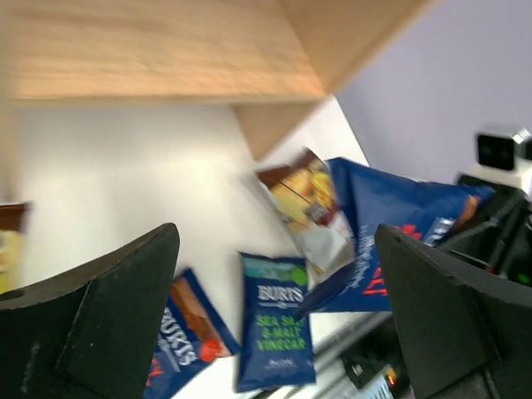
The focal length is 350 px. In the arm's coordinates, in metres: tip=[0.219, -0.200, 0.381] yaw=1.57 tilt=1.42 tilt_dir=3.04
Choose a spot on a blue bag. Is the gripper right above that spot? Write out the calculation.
Blue bag: at (195, 337)
Going straight down, the gripper lands at: (113, 332)
Gap right in the image ≈ 0.093 m
Gap up in the image ≈ -0.001 m
Image right, in the arm's axes = (cos(yaw), sin(yaw)) = (cos(1.57), sin(1.57)) = (0.001, 1.000)
Image up, in the arm's axes = (-sin(yaw), cos(yaw)) = (-1.000, 0.001)
Move = gap right * image right + gap up * image up = 0.093 * (0.001, 1.000) + (-0.001) * (-1.000, 0.001) = (0.001, 0.093) m
Target = tip + move = (0.219, -0.200) + (0.001, 0.093) = (0.220, -0.107) m
Length of the move = sqrt(0.001^2 + 0.093^2) = 0.093 m
Lined up (within 0.02 m)? 0.093 >= 0.02, so no
